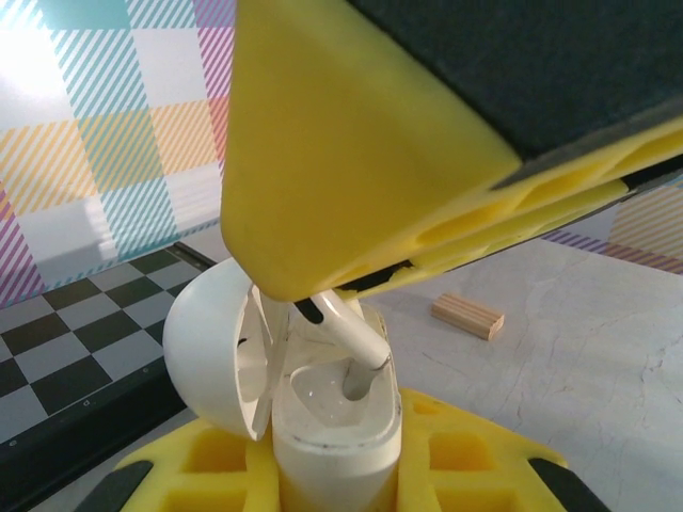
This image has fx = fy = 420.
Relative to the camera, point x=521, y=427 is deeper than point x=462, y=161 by 0.258 m.
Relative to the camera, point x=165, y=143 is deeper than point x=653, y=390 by 0.235 m.
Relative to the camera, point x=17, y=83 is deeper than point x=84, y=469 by 0.151 m.
